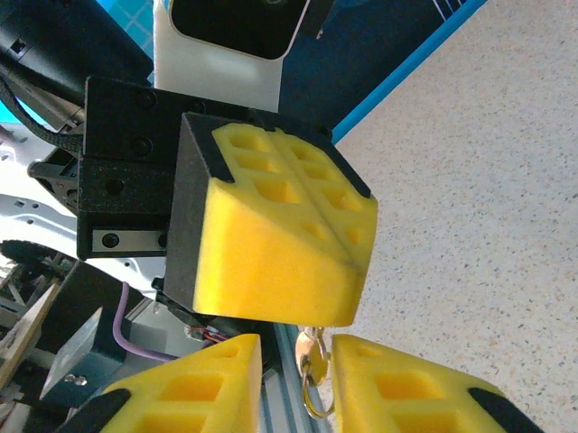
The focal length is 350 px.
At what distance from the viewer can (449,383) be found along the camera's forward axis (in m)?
0.064

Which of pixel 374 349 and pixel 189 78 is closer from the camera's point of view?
pixel 374 349

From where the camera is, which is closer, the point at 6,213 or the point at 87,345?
the point at 6,213

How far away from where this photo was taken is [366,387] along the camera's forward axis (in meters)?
0.065

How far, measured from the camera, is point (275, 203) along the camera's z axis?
8.0 centimetres

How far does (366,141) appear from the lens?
0.588m

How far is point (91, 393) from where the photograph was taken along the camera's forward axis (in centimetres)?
71.8

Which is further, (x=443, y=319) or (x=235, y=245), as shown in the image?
(x=443, y=319)

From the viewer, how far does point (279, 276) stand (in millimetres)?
76

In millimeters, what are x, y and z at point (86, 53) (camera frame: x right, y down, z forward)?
(-93, -76, 160)

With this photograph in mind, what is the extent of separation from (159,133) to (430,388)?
10.6 cm

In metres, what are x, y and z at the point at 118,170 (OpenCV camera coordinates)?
(-0.057, -0.017, 0.117)

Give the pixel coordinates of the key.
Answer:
(312,354)

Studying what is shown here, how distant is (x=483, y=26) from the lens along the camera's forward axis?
1.803 feet

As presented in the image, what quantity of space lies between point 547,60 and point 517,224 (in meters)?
0.233

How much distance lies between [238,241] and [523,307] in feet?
0.933

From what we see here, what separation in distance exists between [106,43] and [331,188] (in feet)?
0.464

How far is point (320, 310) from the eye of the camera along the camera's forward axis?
2.98 inches
